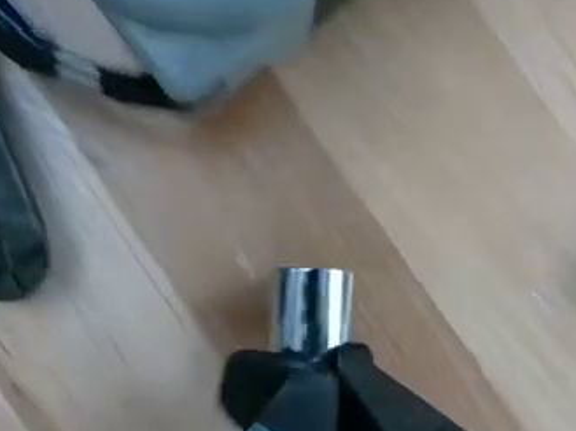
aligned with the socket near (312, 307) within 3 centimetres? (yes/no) yes
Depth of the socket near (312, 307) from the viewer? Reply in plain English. 10.5 centimetres.
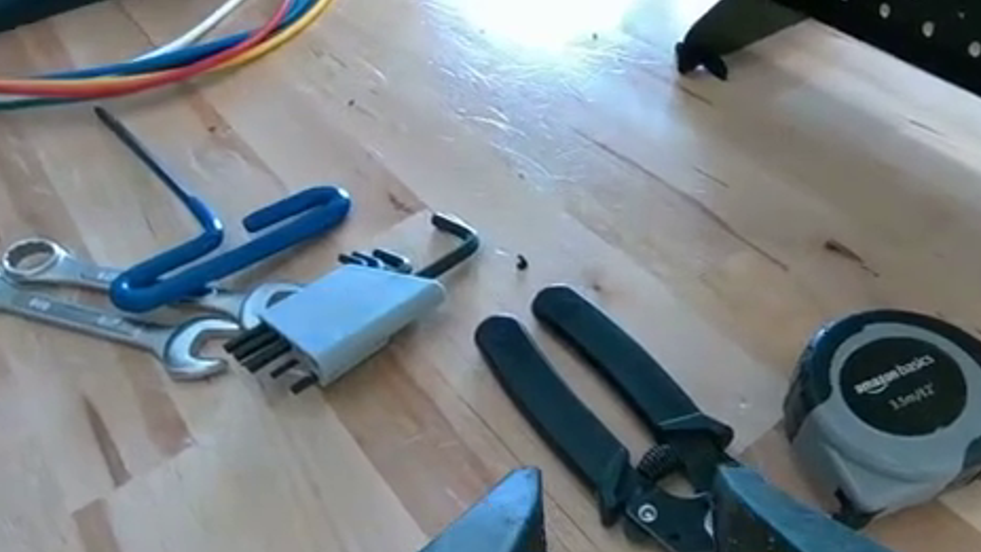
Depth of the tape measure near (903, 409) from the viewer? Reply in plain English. 19.8 centimetres.
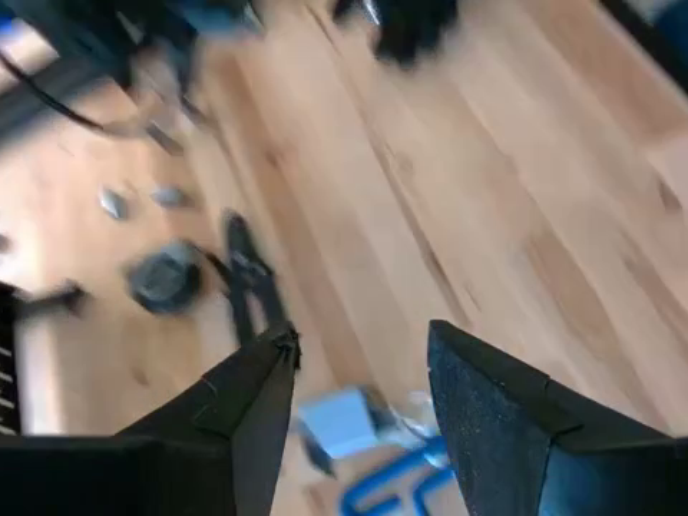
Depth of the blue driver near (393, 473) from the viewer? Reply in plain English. 33.7 centimetres.
